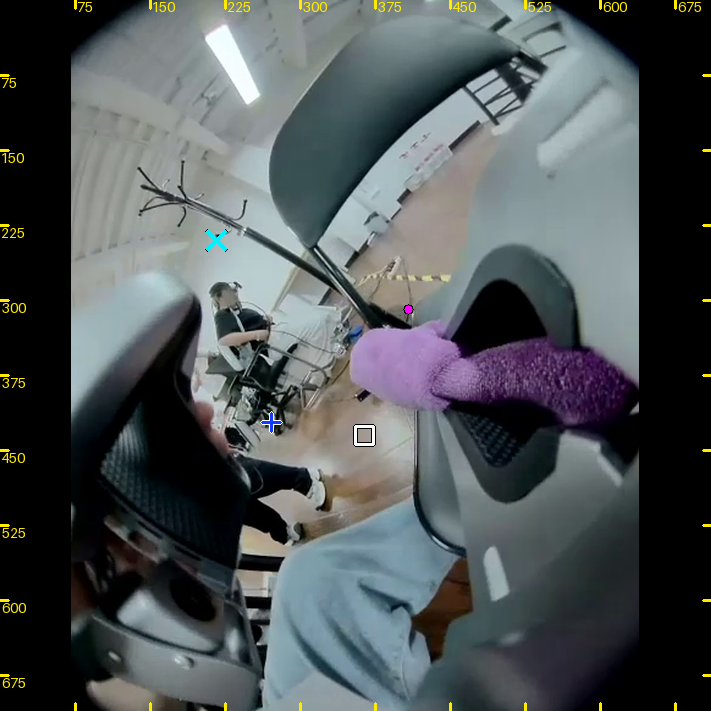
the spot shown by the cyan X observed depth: 2.3 m
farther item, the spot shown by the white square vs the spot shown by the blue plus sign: The spot shown by the blue plus sign
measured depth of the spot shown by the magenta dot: 1.1 m
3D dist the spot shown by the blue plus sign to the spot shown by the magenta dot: 2.0 m
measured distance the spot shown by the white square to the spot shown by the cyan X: 3.5 m
